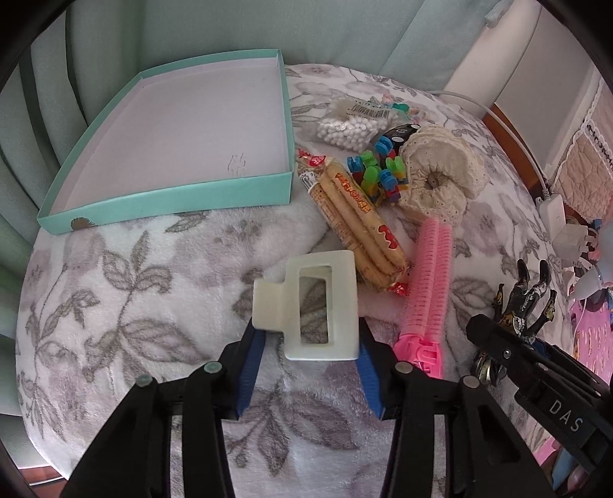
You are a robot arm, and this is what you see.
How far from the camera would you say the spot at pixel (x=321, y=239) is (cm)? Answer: It's 14.9 centimetres away.
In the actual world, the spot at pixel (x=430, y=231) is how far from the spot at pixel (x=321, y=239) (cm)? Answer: approx 7.3 centimetres
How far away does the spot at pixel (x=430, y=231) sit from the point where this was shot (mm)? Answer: That's 138 millimetres.
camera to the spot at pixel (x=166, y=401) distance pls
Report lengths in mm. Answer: About 61 millimetres.
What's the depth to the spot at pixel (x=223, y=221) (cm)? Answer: It's roughly 14.7 centimetres from the lens.
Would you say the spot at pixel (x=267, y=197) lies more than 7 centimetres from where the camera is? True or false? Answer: True
